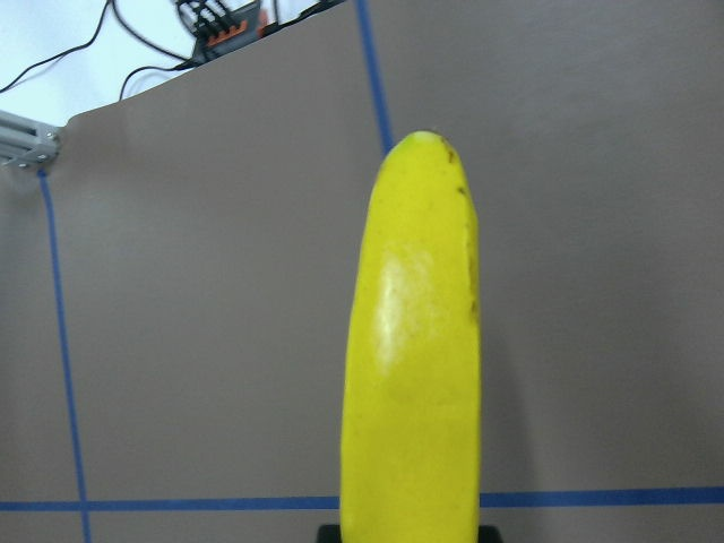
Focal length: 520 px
Question: which one closer to camera, the point at column 463, row 94 or the point at column 265, row 252? Format: JSON
Answer: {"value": "point at column 463, row 94"}

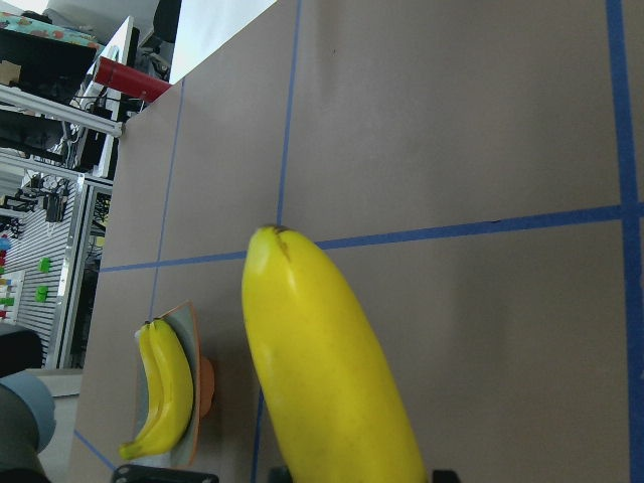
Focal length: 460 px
Question: which one closer to camera, the point at column 40, row 271 or the point at column 390, row 214? Format: JSON
Answer: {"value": "point at column 390, row 214"}

